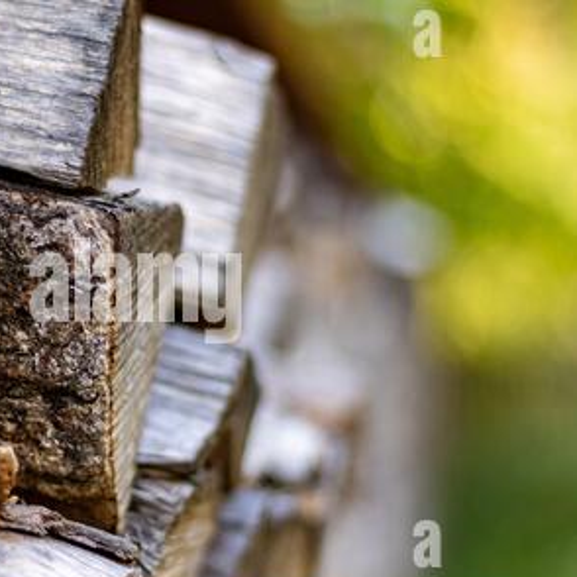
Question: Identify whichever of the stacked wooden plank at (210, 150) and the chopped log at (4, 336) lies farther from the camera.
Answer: The stacked wooden plank.

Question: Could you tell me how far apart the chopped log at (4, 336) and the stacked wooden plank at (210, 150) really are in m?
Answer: 0.295 metres.

